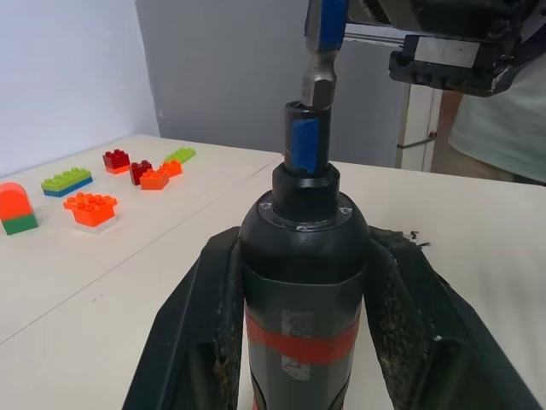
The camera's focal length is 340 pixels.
the spot at 490,32/the spot at 159,318 farther from lens:
the spot at 490,32
point-to-point distance the spot at 97,278–the spot at 159,318:
28 centimeters
the spot at 97,278 camera depth:
30 centimeters
